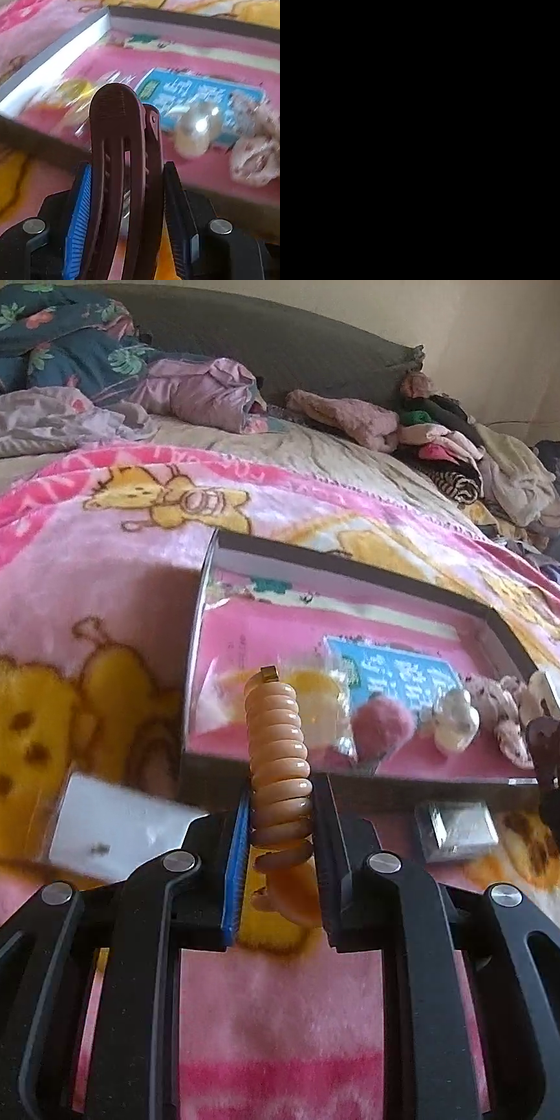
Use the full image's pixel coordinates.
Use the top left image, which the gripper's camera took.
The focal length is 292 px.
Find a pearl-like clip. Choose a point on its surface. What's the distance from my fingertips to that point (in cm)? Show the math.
Where the fingertips would meet: at (128, 179), depth ≈ 12.9 cm
Pearl-like clip: at (198, 129), depth ≈ 19.8 cm
Ahead = object depth - fingertip depth = 19.8 - 12.9 = 6.9 cm
Right of the fingertips ≈ 4.9 cm
Down from the fingertips ≈ -1.5 cm
Straight-line distance = √(ahead² + right² + down²) = √(6.9² + 4.9² + (-1.5)²) = 8.6 cm
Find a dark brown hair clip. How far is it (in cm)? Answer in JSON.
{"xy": [122, 167], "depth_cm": 11.0}
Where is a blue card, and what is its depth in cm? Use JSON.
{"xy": [200, 91], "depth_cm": 27.3}
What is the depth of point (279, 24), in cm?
38.3
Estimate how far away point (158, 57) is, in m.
0.331
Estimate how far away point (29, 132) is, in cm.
21.3
